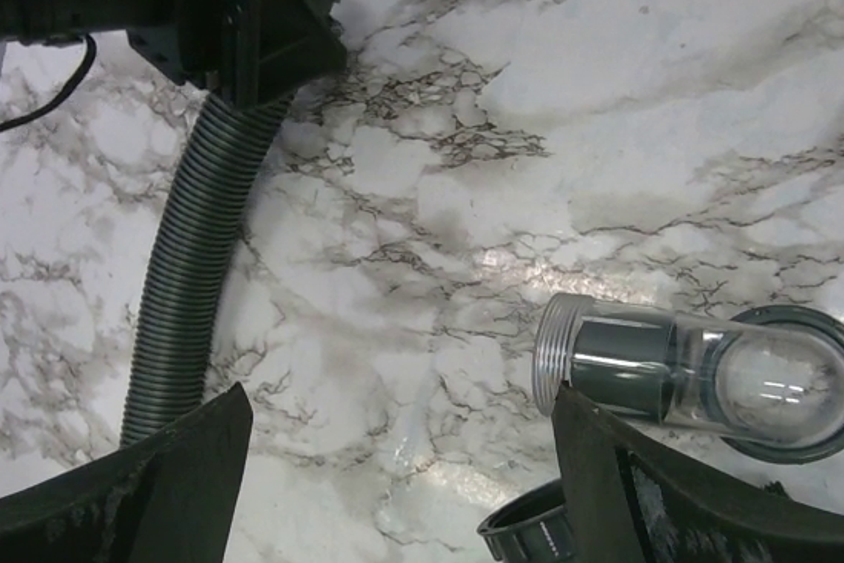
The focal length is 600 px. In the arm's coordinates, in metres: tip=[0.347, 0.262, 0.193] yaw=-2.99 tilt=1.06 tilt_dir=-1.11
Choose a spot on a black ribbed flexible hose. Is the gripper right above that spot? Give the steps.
Black ribbed flexible hose: pixel (230, 140)
Spot straight below the gripper: (575, 399)
Gap right in the picture: about -0.188 m
Gap up in the picture: about 0.155 m
Picture right, in the arm's axes = (cos(yaw), sin(yaw)) = (cos(-2.99), sin(-2.99)) = (-0.989, -0.151)
Picture up, in the arm's axes = (-sin(yaw), cos(yaw)) = (0.151, -0.989)
Move = gap right * picture right + gap up * picture up = -0.188 * (-0.989, -0.151) + 0.155 * (0.151, -0.989) = (0.209, -0.125) m
Goal = tip + move = (0.347, 0.262) + (0.209, -0.125) = (0.556, 0.137) m
Distance to move = sqrt(0.209^2 + (-0.125)^2) = 0.244 m
Lined up (within 0.02 m)? 0.244 >= 0.02, so no
